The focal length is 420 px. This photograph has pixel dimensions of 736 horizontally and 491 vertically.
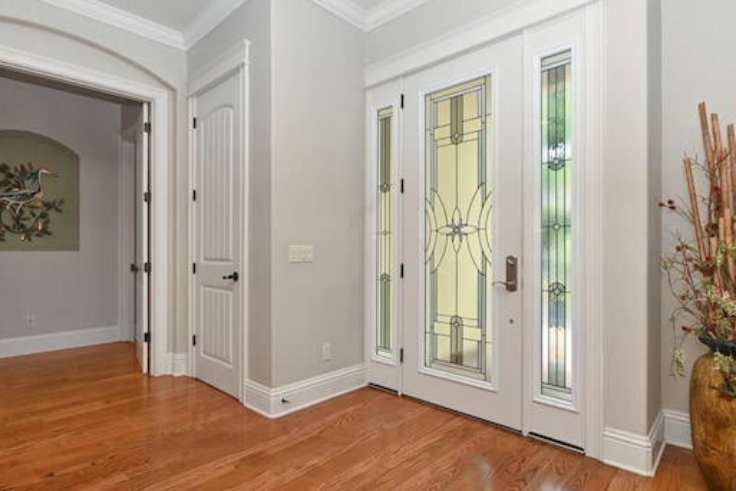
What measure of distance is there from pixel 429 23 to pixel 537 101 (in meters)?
1.05

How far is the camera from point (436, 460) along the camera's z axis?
7.40 feet

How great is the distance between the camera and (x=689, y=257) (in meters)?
2.18

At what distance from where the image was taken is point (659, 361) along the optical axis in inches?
96.5

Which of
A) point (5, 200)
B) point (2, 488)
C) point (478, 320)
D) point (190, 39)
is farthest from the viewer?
point (5, 200)

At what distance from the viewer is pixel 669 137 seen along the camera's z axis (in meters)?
2.45

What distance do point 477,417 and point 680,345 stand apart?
1.24 m

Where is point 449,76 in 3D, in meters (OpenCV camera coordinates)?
(0.56, -1.16, 2.91)

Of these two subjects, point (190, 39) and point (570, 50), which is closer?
point (570, 50)

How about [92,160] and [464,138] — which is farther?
[92,160]

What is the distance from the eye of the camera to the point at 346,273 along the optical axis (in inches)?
130

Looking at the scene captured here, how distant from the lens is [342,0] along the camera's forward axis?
10.4 feet

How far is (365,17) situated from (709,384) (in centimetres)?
326

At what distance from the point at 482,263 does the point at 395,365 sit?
1074mm

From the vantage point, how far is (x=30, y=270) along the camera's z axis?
4.59 metres

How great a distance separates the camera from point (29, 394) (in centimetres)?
325

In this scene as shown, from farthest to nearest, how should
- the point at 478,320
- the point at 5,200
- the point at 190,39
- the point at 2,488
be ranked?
the point at 5,200
the point at 190,39
the point at 478,320
the point at 2,488

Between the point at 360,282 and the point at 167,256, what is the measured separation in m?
1.82

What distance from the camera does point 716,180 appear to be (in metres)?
2.17

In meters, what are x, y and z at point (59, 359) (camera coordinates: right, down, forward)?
(-3.19, 1.18, 4.27)

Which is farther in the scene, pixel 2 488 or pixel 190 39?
pixel 190 39

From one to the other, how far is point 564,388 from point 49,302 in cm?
524

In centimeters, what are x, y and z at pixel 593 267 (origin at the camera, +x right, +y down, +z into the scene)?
(120, 12, 227)
